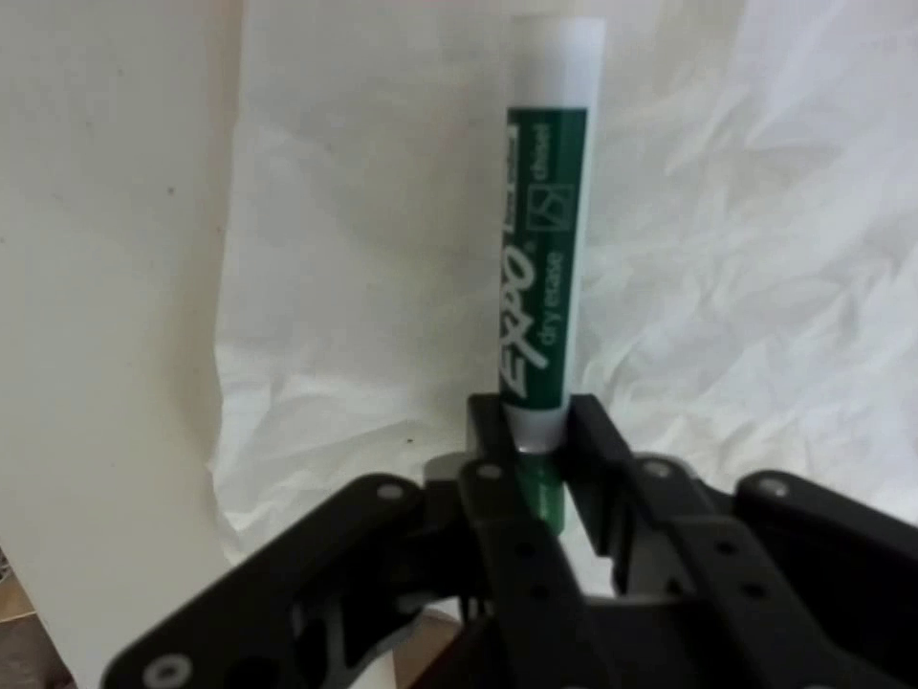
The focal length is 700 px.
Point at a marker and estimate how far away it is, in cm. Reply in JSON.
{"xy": [554, 39], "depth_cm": 12.4}
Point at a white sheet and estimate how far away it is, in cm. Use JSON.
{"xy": [800, 322], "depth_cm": 17.9}
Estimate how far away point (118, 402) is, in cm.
20.0
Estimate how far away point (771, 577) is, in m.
0.092
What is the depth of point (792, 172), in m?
0.166
